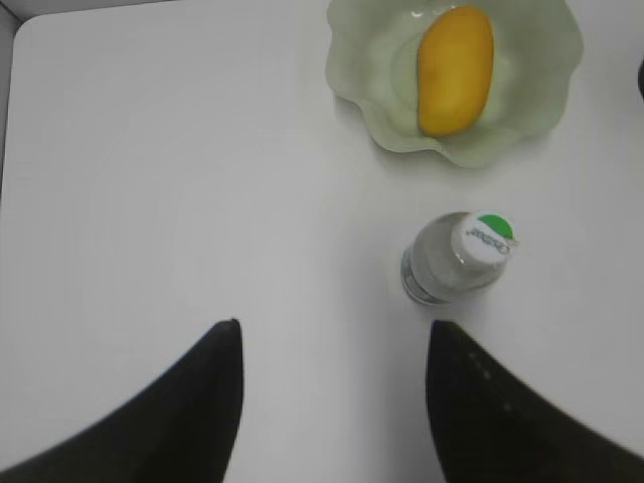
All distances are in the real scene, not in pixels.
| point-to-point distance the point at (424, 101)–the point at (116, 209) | 29.2 cm |
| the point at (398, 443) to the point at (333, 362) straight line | 8.2 cm |
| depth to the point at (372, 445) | 40.5 cm |
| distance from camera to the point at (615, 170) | 43.9 cm |
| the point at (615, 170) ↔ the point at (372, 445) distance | 31.5 cm |
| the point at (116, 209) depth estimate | 45.6 cm |
